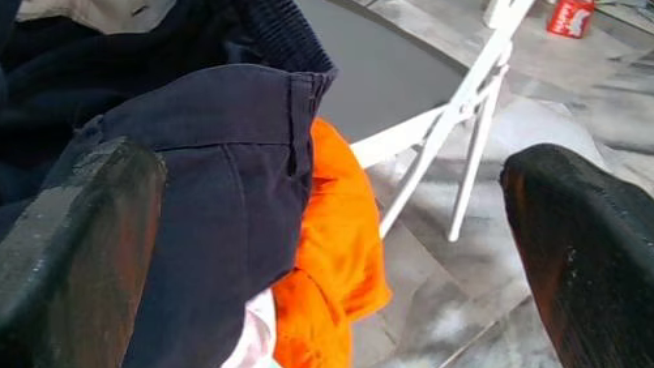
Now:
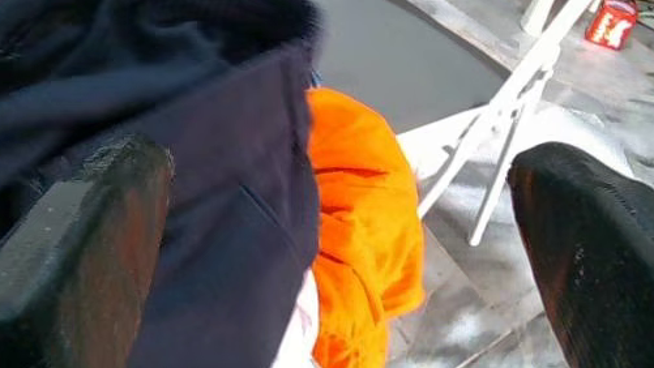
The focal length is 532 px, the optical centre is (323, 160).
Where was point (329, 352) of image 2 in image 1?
[292, 356]
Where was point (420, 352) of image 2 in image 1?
[408, 351]
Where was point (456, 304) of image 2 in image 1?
[439, 300]
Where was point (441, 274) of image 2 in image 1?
[423, 272]
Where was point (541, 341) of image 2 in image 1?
[524, 329]
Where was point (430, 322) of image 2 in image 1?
[414, 321]
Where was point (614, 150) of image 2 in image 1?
[582, 137]
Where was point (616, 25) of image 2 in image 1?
[575, 14]
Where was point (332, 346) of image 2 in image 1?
[294, 349]
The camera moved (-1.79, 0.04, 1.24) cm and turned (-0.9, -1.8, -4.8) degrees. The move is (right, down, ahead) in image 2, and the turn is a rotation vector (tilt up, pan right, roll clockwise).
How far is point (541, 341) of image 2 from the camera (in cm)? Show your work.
In image 1: (524, 329)
Lens distortion: small
Without the rotation = (524, 329) rotated by (0.9, 1.8, 4.8) degrees = (528, 339)
Parallax in x = 528 - 541 = -13 px
Pixels from centre = 528 - 323 = 205 px
Depth = (focal length * move right - pixels from centre * move ahead) / parallax = (532 * (-1.79) - 205 * 1.24) / (-13) = (-952.28 - 254.2) / (-13) = -1206.48 / (-13) = 92.8 cm
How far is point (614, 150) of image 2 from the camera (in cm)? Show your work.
In image 1: (582, 137)
Lens distortion: small
Without the rotation = (582, 137) rotated by (0.9, 1.8, 4.8) degrees = (605, 151)
Parallax in x = 605 - 614 = -9 px, too small to triangulate
Estimated depth: about 138.5 cm
